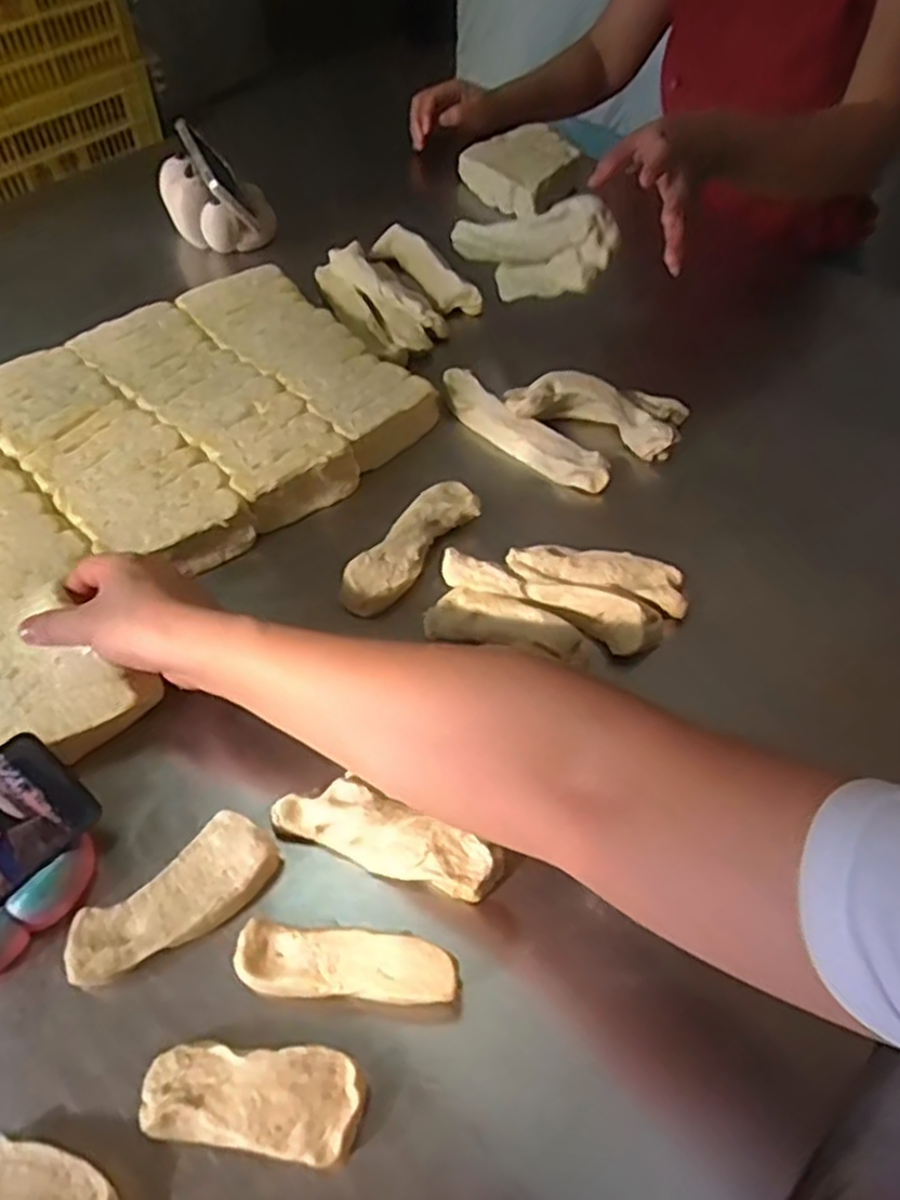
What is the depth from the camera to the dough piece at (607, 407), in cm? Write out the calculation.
Opposite edges: (505, 393), (669, 453)
Physical size across the view ~ 15.8 cm
Size in the image = sqrt((669 - 505)**2 + (453 - 393)**2) = 175 px
Focal length ~ 790 px
Depth = focal length * physical size / size in the image = 790 * 15.8 / 175 = 71.3 cm
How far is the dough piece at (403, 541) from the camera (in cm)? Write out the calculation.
Opposite edges: (467, 487), (346, 608)
Physical size across the view ~ 14.0 cm
Size in the image = sqrt((467 - 346)**2 + (608 - 487)**2) = 171 px
Depth = focal length * physical size / size in the image = 790 * 14.0 / 171 = 64.7 cm
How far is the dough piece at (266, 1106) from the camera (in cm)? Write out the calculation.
Opposite edges: (145, 1074), (363, 1114)
Physical size across the view ~ 11.7 cm
Size in the image = sqrt((363 - 145)**2 + (1114 - 1074)**2) = 222 px
Depth = focal length * physical size / size in the image = 790 * 11.7 / 222 = 41.6 cm
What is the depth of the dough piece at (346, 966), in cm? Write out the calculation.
Opposite edges: (233, 955), (458, 980)
Physical size across the view ~ 12.8 cm
Size in the image = sqrt((458 - 233)**2 + (980 - 955)**2) = 226 px
Depth = focal length * physical size / size in the image = 790 * 12.8 / 226 = 44.7 cm
